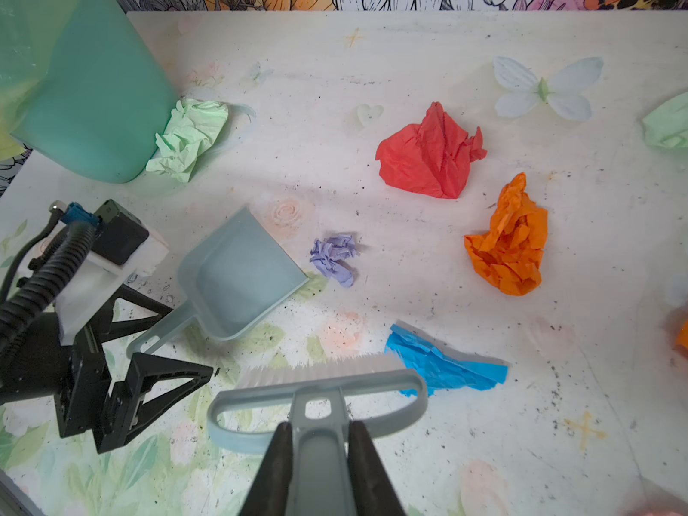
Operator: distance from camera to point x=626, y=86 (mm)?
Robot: 326
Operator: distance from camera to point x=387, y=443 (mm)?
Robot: 245
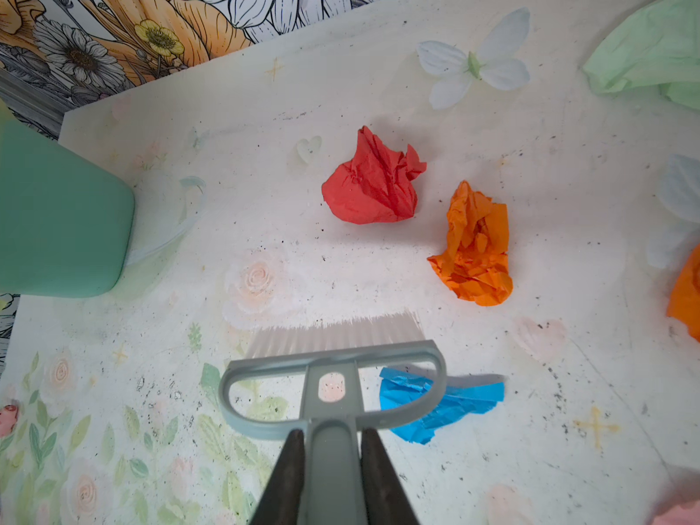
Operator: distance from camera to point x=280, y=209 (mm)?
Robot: 353
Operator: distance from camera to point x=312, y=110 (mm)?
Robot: 369
